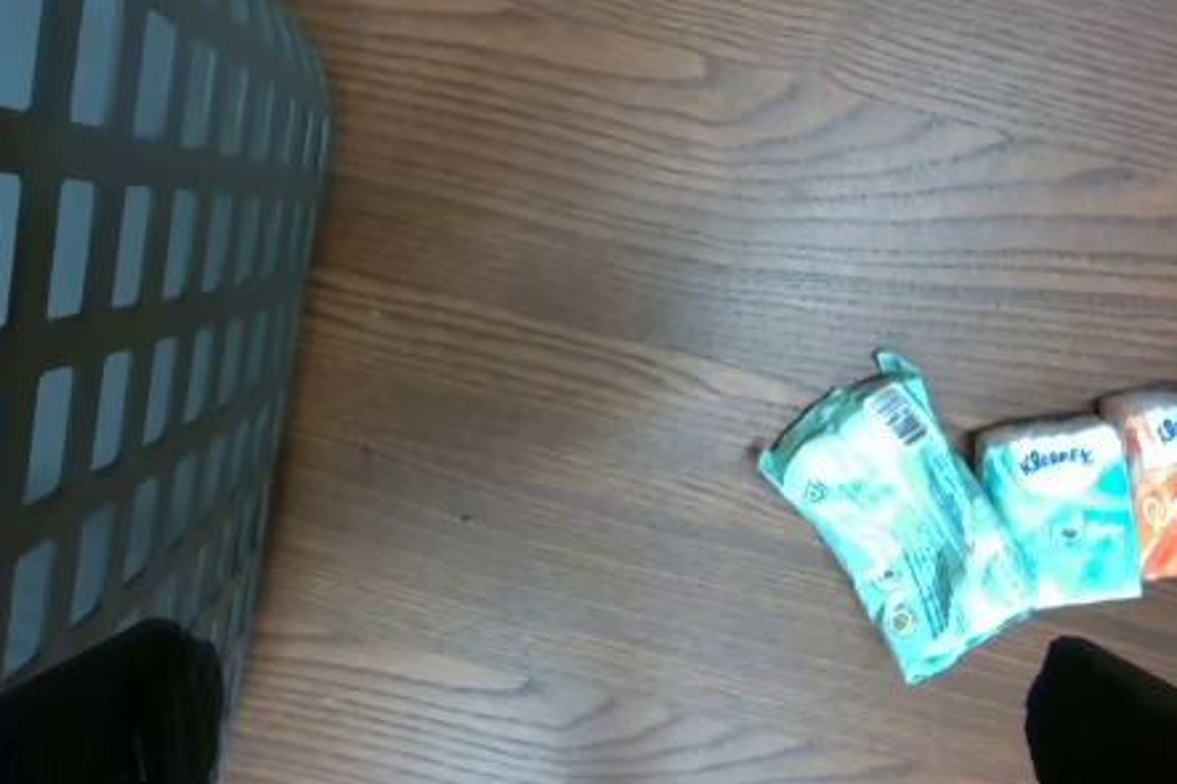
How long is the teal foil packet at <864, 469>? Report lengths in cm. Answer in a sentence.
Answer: That's around 11.6 centimeters.
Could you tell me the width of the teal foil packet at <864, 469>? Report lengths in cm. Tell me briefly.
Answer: About 6.4 centimeters, judging by the image.
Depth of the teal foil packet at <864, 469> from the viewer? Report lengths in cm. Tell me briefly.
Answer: Depth: 35.7 centimeters.
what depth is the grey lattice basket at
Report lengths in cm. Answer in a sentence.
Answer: I'd estimate 17.2 centimeters.
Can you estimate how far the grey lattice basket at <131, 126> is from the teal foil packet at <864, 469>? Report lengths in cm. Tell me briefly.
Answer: About 28.7 centimeters, straight-line.
